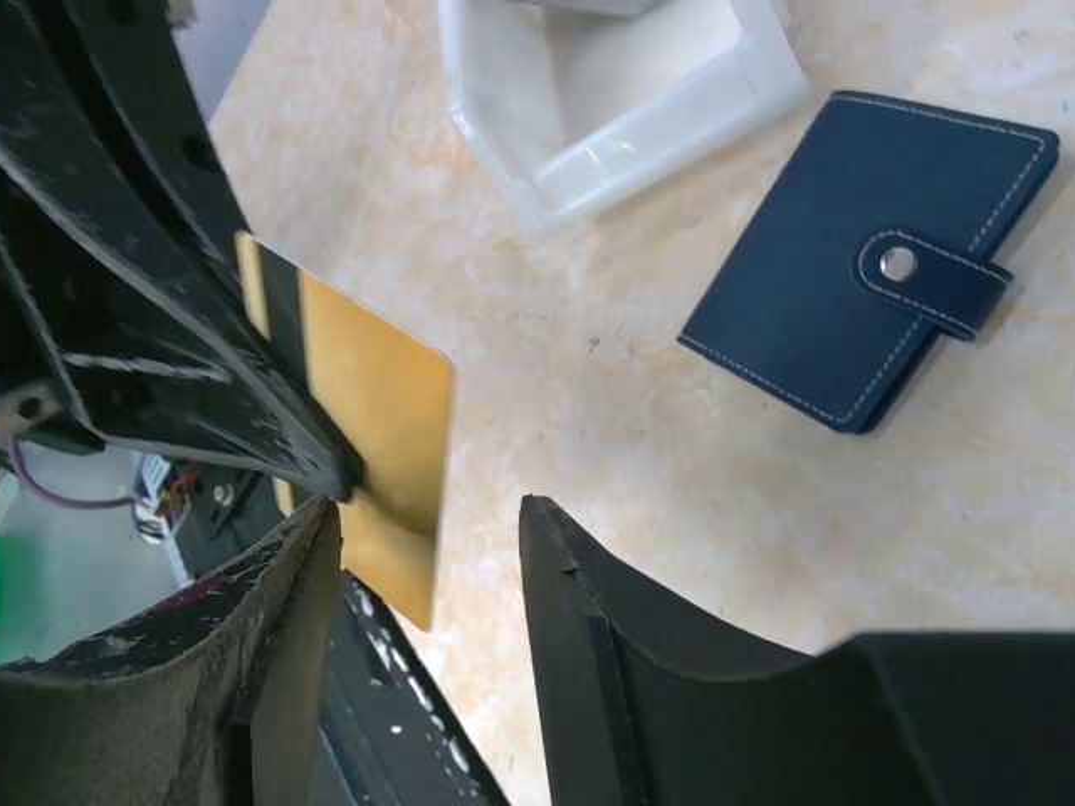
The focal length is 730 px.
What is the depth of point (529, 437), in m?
0.331
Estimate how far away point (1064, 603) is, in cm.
19.4
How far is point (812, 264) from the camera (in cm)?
24.5
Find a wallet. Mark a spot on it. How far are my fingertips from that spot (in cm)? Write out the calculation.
Where the fingertips would meet: at (432, 508), depth ~ 14.9 cm
Wallet: at (859, 272), depth ~ 21.6 cm
Ahead = object depth - fingertip depth = 21.6 - 14.9 = 6.7 cm
Right of the fingertips ~ 12.6 cm
Down from the fingertips ~ -6.1 cm
Distance = sqrt(ahead**2 + right**2 + down**2) = sqrt(6.7**2 + 12.6**2 + (-6.1)**2) = 15.5 cm
